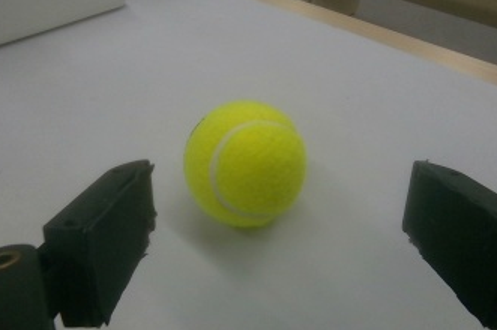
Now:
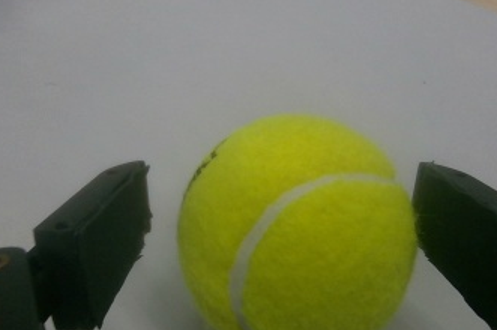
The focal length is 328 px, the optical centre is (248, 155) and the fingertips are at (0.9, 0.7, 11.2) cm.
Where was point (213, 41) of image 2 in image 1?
[206, 69]
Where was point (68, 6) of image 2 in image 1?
[99, 47]
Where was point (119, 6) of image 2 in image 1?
[136, 46]
